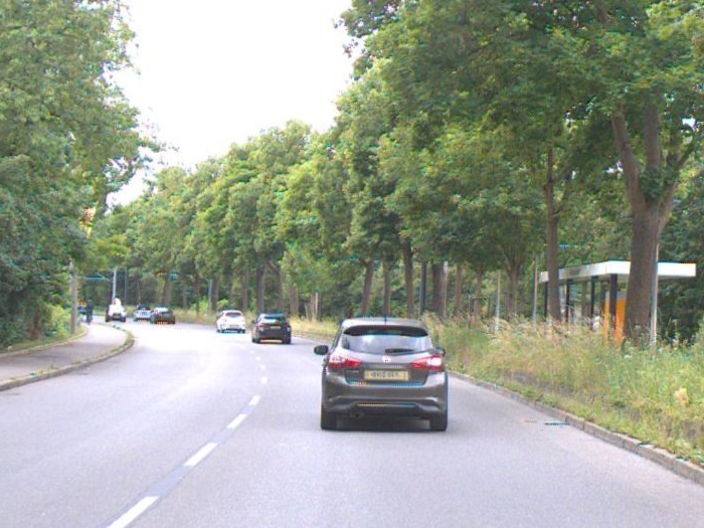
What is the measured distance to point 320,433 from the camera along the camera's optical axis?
21564mm

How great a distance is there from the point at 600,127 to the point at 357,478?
17075 millimetres

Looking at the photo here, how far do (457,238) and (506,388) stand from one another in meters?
11.6

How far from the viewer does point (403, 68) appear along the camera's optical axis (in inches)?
1089

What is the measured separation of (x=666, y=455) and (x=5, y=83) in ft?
97.0

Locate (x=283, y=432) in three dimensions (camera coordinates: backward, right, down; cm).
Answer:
(-2157, -91, 213)

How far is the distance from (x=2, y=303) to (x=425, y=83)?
982 inches

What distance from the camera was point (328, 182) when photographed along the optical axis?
254ft

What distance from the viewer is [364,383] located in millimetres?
21567

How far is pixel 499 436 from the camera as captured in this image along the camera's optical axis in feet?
69.9

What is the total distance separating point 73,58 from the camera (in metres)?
43.8

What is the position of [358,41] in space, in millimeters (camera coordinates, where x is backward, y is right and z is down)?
(-29869, 137, -3870)

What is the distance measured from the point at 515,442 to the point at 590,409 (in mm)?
3239

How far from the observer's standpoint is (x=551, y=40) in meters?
27.6

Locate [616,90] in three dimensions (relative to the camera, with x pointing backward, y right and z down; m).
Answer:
(-26.10, 4.26, -2.69)

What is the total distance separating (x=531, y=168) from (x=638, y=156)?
3.39 metres

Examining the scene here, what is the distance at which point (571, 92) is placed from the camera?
2921cm

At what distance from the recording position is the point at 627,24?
27.6 meters
